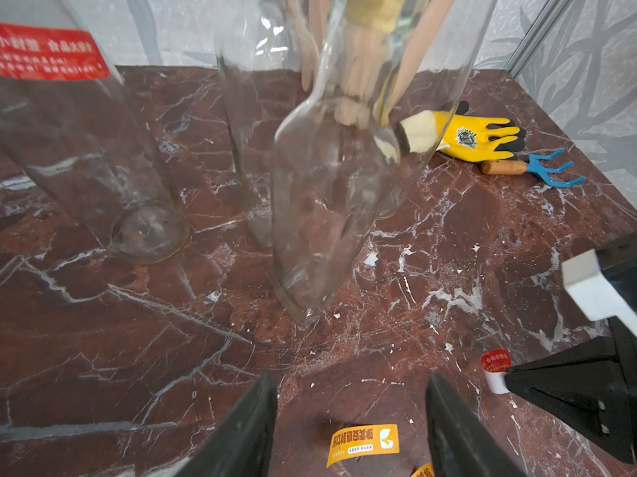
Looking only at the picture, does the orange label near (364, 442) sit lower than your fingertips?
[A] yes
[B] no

A

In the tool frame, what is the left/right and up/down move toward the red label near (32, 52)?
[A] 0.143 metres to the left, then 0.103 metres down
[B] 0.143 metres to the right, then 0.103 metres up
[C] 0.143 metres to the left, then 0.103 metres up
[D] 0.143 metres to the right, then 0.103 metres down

C

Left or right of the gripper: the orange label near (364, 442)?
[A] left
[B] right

B

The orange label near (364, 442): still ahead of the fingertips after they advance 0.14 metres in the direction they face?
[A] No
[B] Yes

A

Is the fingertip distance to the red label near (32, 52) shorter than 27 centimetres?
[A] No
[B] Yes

B

